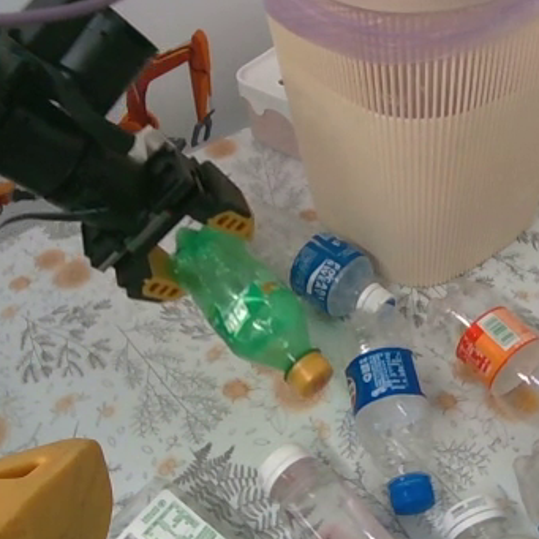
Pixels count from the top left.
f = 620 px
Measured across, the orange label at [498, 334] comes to 2.1 inches.
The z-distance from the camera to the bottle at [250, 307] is 17.3 inches.
